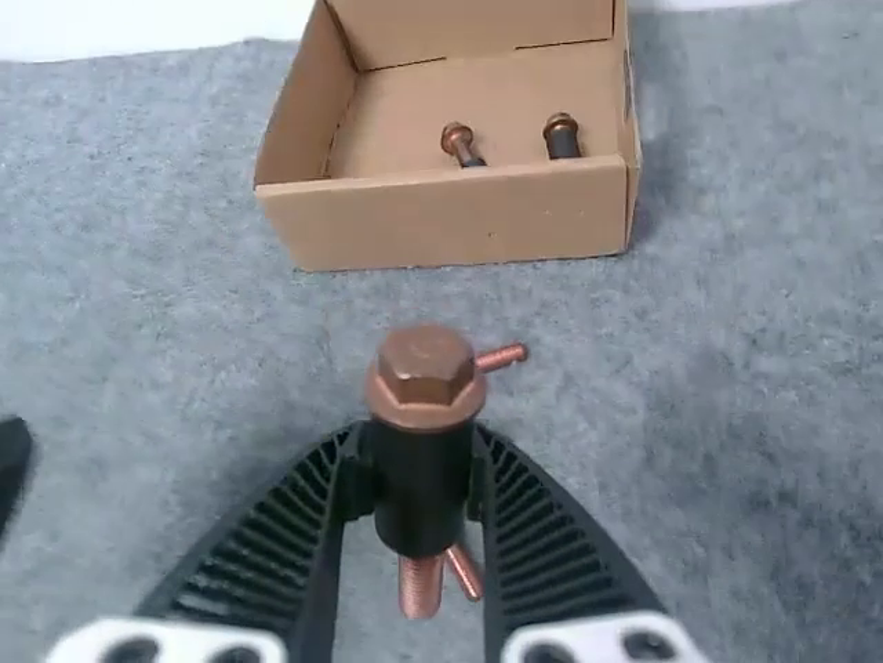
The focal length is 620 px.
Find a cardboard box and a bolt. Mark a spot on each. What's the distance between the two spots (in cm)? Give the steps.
Cardboard box: at (360, 189), depth ~ 30.3 cm
Bolt: at (559, 131), depth ~ 36.2 cm
Offset across the image ~ 11.7 cm
Depth offset = 36.2 - 30.3 = 5.9 cm
Distance = sqrt(offset across the image**2 + depth offset**2) = sqrt(11.7**2 + 5.9**2) = 13.1 cm
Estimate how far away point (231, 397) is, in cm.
33.8
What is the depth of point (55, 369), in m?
0.37
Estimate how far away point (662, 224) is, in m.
0.34
